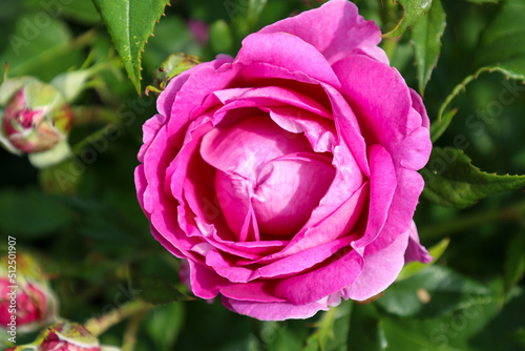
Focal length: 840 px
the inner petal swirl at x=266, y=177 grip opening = 3.4 centimetres
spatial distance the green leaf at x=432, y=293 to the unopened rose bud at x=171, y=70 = 11.5 centimetres
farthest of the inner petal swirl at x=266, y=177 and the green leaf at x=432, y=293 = The green leaf
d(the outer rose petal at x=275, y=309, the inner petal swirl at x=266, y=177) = 3.4 centimetres
